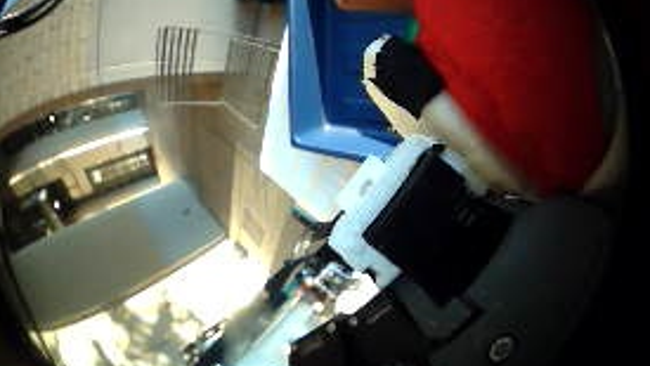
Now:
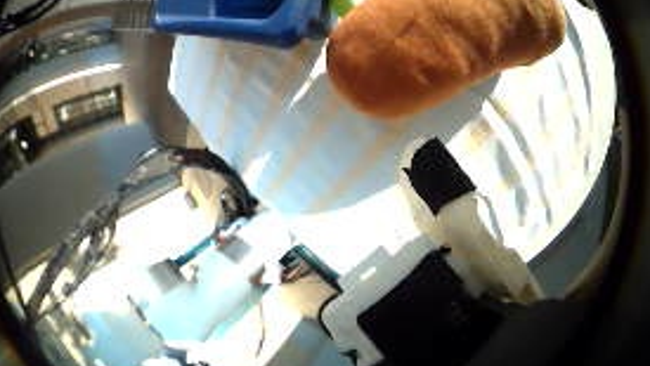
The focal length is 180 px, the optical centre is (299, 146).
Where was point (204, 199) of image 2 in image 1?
[256, 247]
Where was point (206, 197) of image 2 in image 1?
[258, 245]
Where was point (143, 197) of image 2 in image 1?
[192, 252]
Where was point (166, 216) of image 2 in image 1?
[218, 267]
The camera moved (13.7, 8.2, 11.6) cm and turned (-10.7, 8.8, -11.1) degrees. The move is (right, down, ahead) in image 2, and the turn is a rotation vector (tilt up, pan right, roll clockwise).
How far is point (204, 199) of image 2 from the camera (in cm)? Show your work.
In image 1: (256, 247)
Lens distortion: too large to triangulate
Estimated depth ~ 254.1 cm
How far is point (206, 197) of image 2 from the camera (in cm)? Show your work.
In image 1: (258, 245)
Lens distortion: too large to triangulate
Estimated depth ~ 246.4 cm
